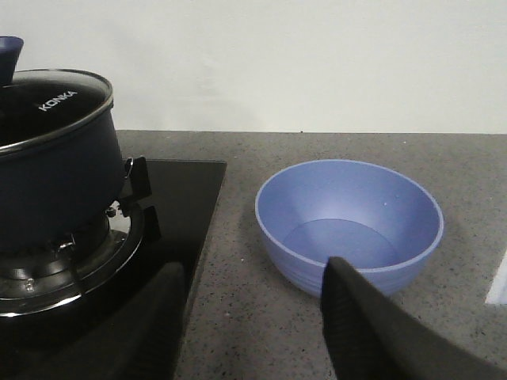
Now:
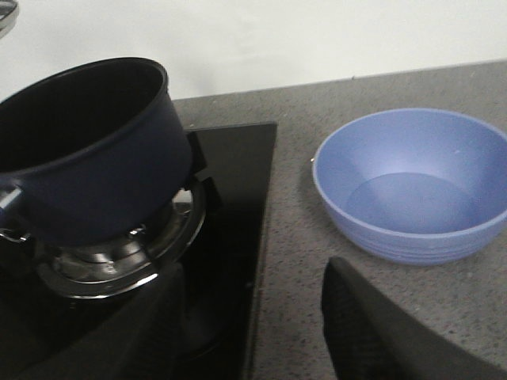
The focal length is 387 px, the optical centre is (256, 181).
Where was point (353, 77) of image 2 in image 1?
[301, 132]
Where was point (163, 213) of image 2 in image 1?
[97, 234]
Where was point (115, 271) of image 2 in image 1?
[34, 289]
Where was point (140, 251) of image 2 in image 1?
[66, 270]
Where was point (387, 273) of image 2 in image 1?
[314, 311]
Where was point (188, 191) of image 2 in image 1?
[128, 218]
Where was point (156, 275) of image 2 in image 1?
[80, 295]
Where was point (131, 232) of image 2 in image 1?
[58, 246]
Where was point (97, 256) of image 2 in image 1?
[16, 271]
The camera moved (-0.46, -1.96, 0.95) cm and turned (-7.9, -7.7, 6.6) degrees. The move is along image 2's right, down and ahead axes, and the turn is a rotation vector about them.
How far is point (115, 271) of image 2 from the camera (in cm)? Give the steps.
Same point in image 1: (34, 289)
Lens distortion: small
Without the rotation = (34, 289) rotated by (7.9, 7.7, -6.6) degrees = (113, 248)
Disparity in y = 248 - 271 = -23 px
Pixels from centre = 248 - 181 = 67 px
Depth = (focal length · move down - pixels from centre · move ahead) / disparity = (387 · (-1.96) - 67 · 0.95) / (-23) = (-758.52 - 63.65) / (-23) = -822.17 / (-23) = 35.7 cm
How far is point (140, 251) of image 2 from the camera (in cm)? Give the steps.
Same point in image 1: (66, 270)
Lens distortion: small
Without the rotation = (66, 270) rotated by (7.9, 7.7, -6.6) degrees = (138, 229)
Disparity in y = 229 - 251 = -22 px
Pixels from centre = 229 - 181 = 48 px
Depth = (focal length · move down - pixels from centre · move ahead) / disparity = (387 · (-1.96) - 48 · 0.95) / (-22) = (-758.52 - 45.6) / (-22) = -804.12 / (-22) = 36.6 cm
